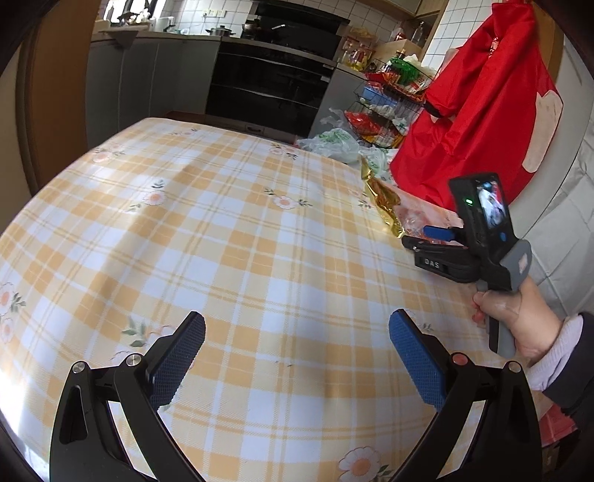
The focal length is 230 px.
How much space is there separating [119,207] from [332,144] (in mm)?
1034

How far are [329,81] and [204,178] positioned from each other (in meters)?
1.618

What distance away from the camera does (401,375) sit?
0.578 feet

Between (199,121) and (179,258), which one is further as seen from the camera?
(199,121)

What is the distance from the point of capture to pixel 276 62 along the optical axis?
1271 mm

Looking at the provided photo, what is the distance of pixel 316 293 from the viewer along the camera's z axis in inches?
8.50

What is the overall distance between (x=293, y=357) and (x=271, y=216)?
16.7 cm

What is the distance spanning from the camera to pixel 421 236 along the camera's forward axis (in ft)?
1.066

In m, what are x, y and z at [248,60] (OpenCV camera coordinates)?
(-0.351, -1.383, 1.253)

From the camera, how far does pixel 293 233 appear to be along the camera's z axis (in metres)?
0.263

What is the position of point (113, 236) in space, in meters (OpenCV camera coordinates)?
(-0.184, -0.010, 0.177)

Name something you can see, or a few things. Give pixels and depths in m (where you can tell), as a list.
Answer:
- gold wrapper (382, 200): 0.315 m
- yellow checked table (223, 223): 0.240 m
- black oven (267, 85): 1.418 m
- red cloth (475, 111)
- flowered bag (416, 215): 0.359 m

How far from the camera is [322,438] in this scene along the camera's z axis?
12.3 centimetres

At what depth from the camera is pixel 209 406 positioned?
0.390 ft

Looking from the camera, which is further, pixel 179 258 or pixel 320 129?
pixel 320 129

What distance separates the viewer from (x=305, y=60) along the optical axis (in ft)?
4.131

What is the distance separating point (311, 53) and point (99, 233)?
2111 millimetres

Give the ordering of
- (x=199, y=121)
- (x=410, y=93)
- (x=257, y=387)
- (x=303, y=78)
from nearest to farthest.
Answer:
(x=257, y=387) < (x=410, y=93) < (x=303, y=78) < (x=199, y=121)
